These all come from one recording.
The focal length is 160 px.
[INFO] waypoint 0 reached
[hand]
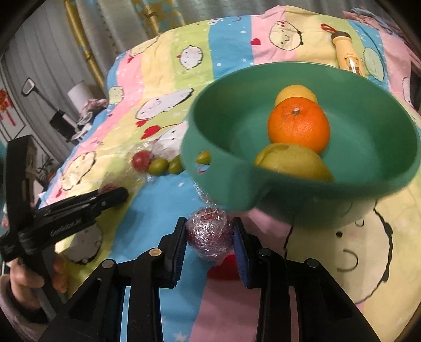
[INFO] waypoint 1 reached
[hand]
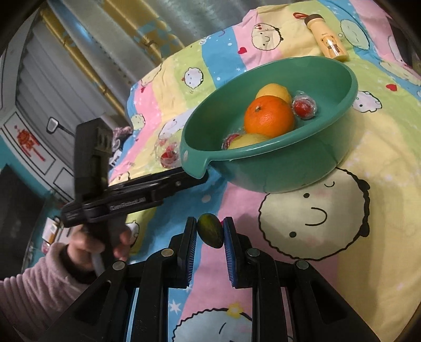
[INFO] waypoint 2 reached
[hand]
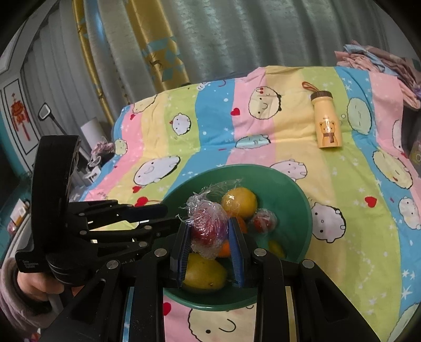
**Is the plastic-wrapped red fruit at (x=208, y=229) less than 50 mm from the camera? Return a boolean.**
false

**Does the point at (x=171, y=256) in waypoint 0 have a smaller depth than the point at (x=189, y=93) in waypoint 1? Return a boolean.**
true

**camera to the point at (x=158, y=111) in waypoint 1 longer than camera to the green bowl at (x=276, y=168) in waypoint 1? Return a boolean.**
true

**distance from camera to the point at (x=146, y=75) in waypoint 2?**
approx. 852 mm

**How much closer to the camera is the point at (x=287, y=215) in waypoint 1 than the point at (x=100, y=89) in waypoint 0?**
748 mm

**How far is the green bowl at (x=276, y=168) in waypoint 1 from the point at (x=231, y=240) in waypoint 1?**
approx. 57 mm

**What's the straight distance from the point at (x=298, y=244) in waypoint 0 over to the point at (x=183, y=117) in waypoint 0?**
approx. 269 mm

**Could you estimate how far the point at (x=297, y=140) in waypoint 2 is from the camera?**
approx. 389 mm

